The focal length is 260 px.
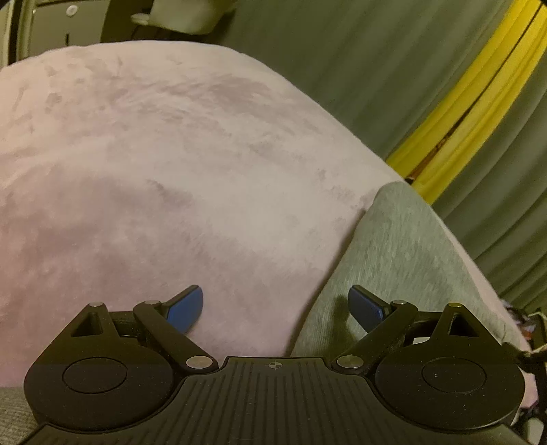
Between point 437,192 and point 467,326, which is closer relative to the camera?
point 467,326

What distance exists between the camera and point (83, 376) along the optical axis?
0.043 meters

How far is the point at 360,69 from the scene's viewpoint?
968mm

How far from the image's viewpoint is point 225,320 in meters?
0.163

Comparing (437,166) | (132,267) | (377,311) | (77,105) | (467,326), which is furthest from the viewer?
(437,166)

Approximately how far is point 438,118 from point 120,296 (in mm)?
1189

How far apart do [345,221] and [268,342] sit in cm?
17.5

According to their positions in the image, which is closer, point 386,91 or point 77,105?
point 77,105

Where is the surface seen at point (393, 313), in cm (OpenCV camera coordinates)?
(4.5, 3.4, 8.9)

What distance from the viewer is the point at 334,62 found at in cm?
102.5

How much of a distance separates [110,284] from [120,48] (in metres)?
0.478

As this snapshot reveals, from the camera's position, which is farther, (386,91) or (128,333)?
(386,91)

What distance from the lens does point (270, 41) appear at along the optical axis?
3.757 ft

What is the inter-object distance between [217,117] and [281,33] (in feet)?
3.875

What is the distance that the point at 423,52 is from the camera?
76.7 cm

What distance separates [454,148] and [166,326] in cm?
118.3

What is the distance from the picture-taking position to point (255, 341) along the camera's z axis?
164 millimetres

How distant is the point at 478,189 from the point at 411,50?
2.258 feet

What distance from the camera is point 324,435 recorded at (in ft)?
0.123

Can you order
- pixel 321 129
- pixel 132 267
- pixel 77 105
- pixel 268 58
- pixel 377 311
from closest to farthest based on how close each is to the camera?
pixel 377 311 → pixel 132 267 → pixel 77 105 → pixel 321 129 → pixel 268 58

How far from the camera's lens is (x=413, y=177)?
3.461 ft

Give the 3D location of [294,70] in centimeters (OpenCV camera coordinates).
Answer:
(8.9, -80.5, 115.6)

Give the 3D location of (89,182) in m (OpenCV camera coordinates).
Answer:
(-0.154, -0.036, 0.166)
